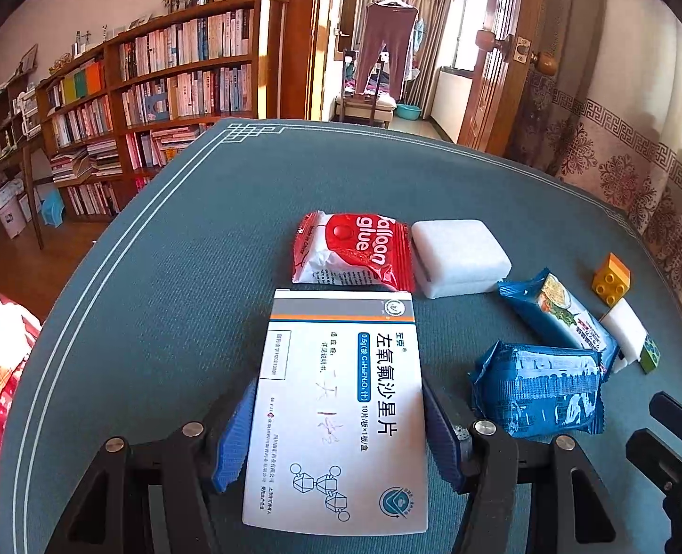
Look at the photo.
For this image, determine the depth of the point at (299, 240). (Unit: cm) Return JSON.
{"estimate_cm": 17.5}
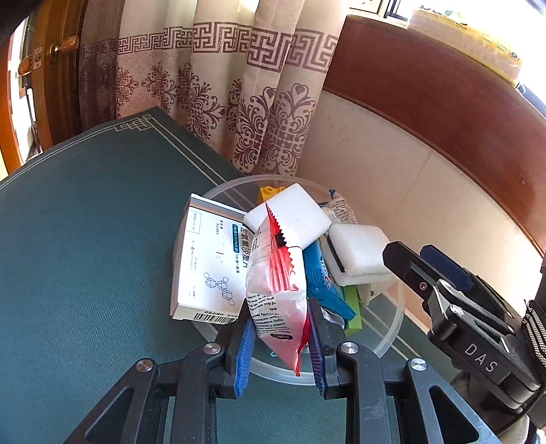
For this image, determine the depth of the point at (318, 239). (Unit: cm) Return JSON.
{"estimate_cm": 18.7}
